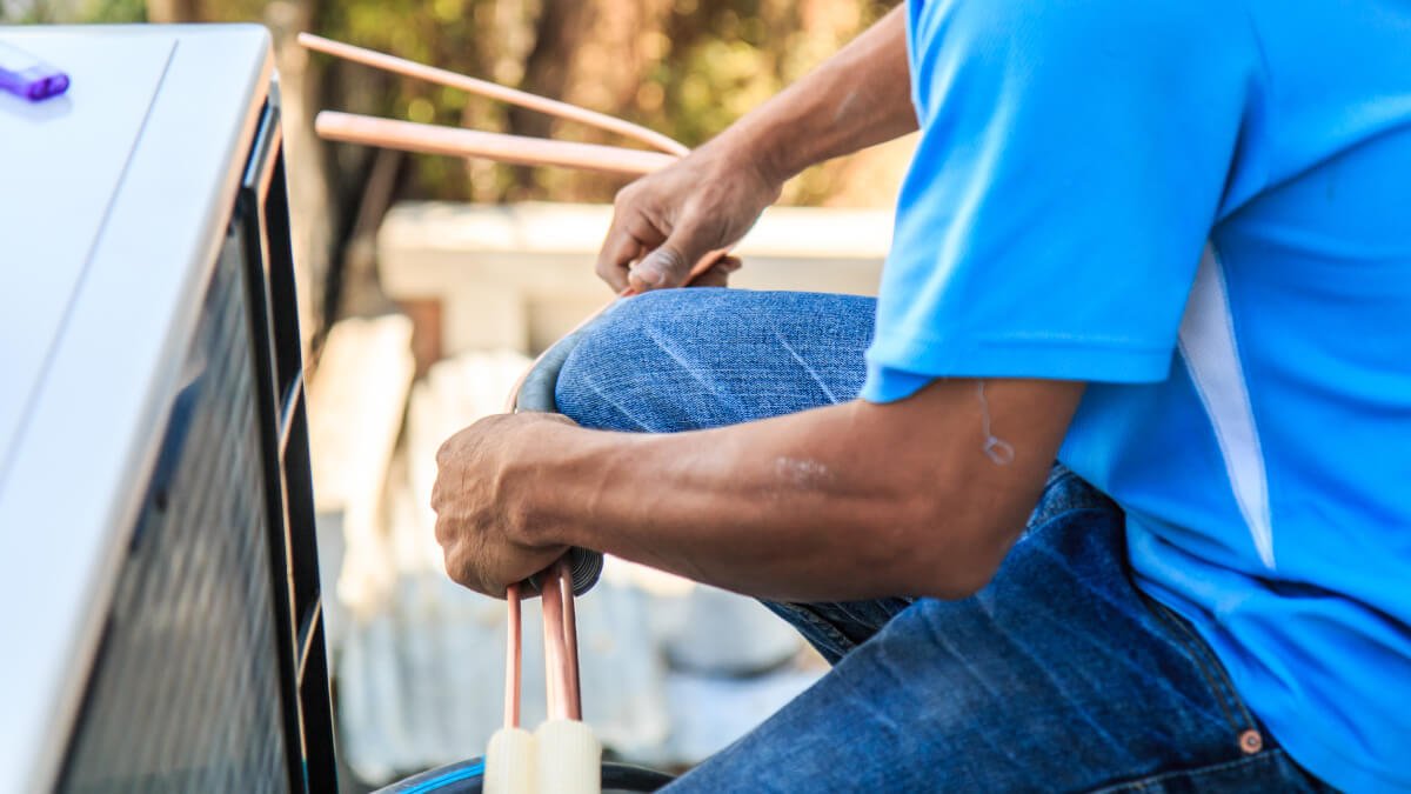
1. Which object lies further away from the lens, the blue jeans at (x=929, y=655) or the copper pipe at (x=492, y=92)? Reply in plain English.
The copper pipe is the more distant one.
